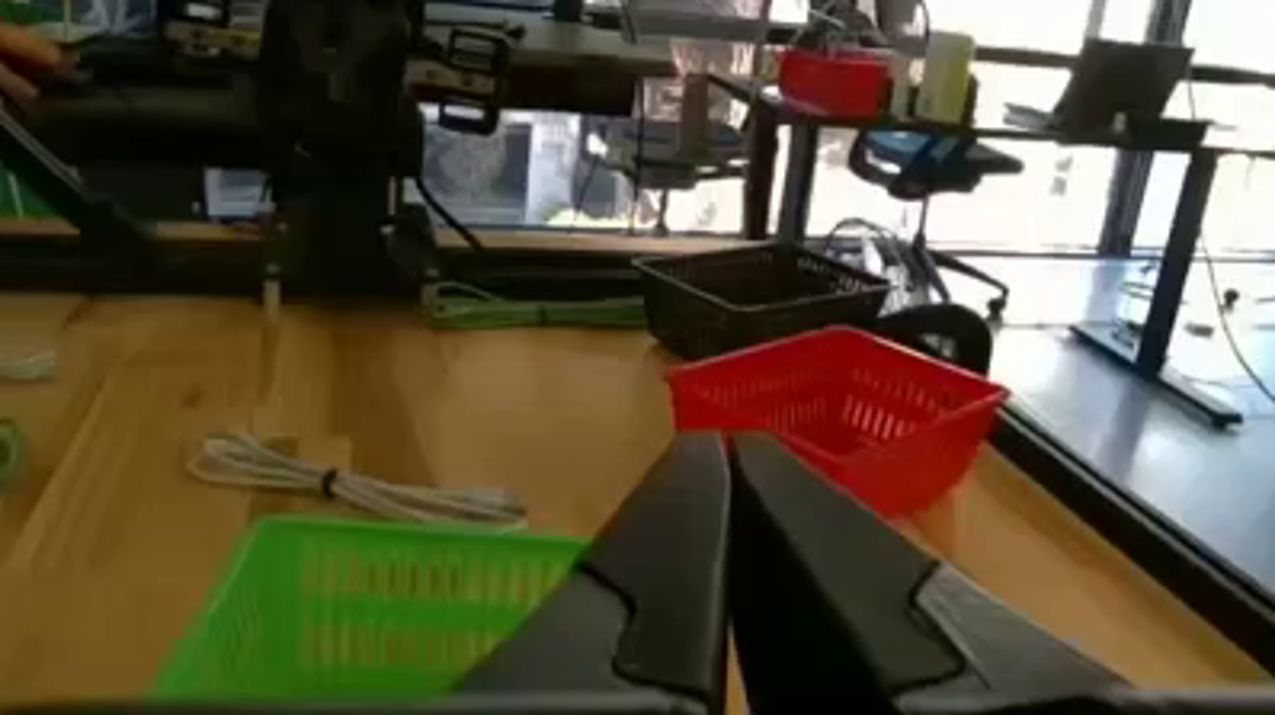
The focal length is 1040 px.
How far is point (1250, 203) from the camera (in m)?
4.47
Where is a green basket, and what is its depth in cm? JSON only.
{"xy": [357, 610], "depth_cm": 36.0}
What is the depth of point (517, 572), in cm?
36.4
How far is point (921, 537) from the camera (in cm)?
49.9
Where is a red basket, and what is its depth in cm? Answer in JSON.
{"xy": [792, 376], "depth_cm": 57.6}
